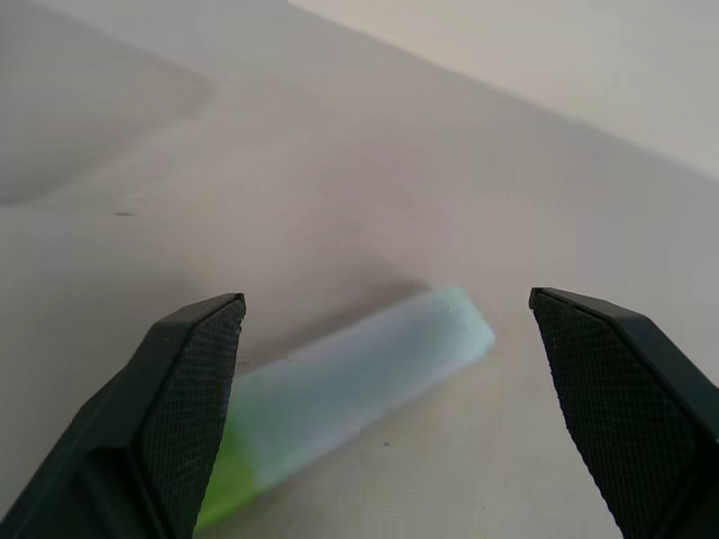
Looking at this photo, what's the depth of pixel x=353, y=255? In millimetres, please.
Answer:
138 mm
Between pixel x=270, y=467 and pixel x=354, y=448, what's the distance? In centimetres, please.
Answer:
2.0 cm
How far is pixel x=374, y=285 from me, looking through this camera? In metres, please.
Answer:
0.133 m
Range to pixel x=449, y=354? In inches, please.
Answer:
5.0 in
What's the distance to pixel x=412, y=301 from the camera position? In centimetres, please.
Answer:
13.3 cm
